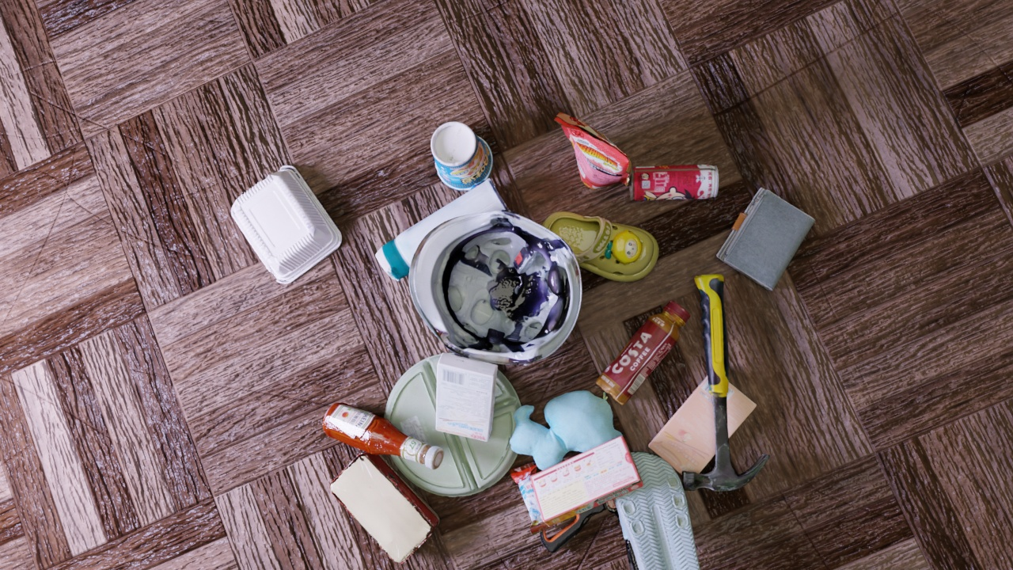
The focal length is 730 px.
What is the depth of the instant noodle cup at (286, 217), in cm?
120.4
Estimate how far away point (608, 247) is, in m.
1.095
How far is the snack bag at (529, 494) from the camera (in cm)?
112.9
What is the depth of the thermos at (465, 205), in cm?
117.1
